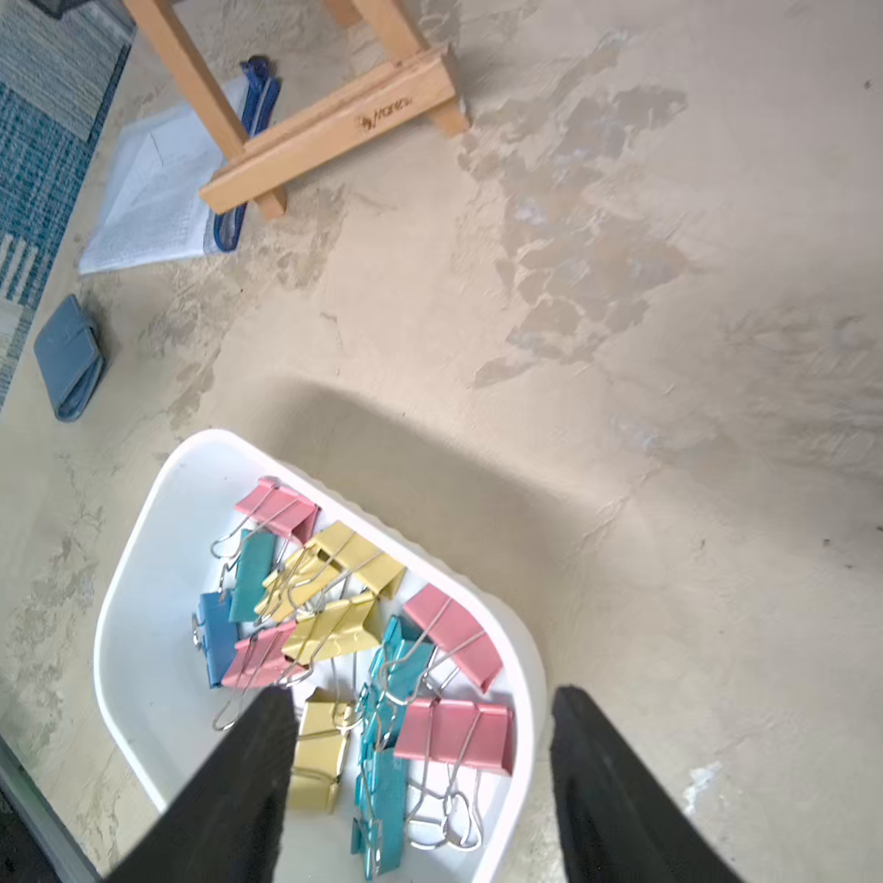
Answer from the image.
Turn the image upside down: which of the pink clip seen at (437, 614) or the wooden easel would now appear lower? Format: JSON
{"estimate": "the wooden easel"}
Treating the image as a 2D array with row 0 at the bottom, is the wooden easel in a lower-numbered row than the teal clip seen at (255, 559)? Format: JSON
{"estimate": "no"}
Suppose the camera faces due south. Is the pink clip seen at (437, 614) on the east or west side of the teal clip seen at (255, 559)? Format: JSON
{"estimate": "west"}
Approaching the teal clip seen at (255, 559) to sweep it apart from the wooden easel: come at it from the right or left, in camera terms? Format: JSON
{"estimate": "right"}
Which edge of the photo, right or left, is the white storage box seen at (157, 700) farther from? Format: JSON
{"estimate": "right"}
